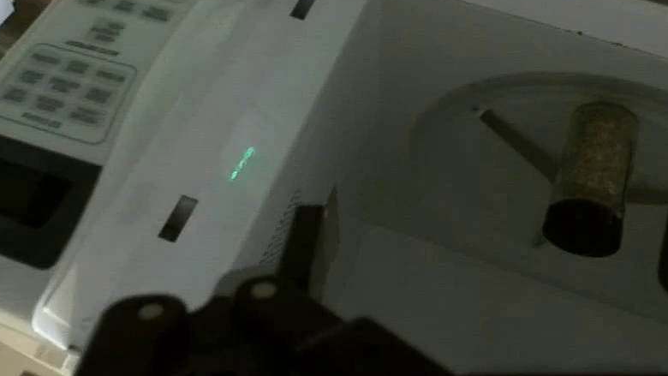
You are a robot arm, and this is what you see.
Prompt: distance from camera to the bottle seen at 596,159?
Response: 373 millimetres.

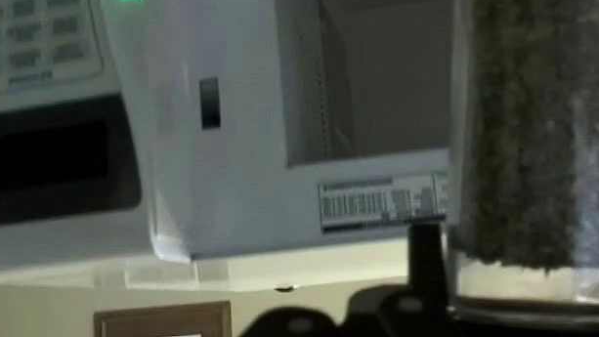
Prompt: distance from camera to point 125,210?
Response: 298 millimetres.

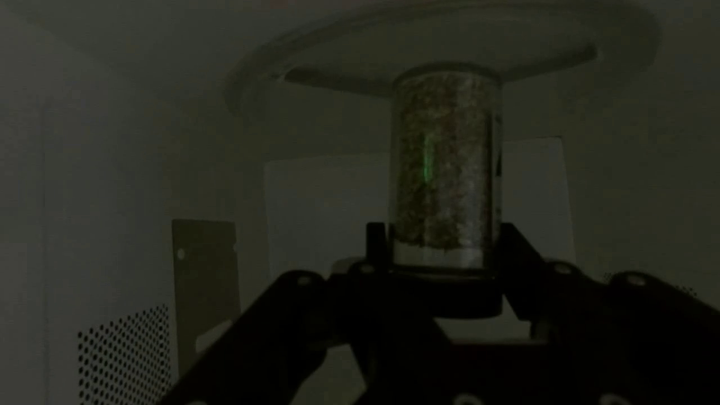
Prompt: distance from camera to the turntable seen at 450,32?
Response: 209 millimetres.

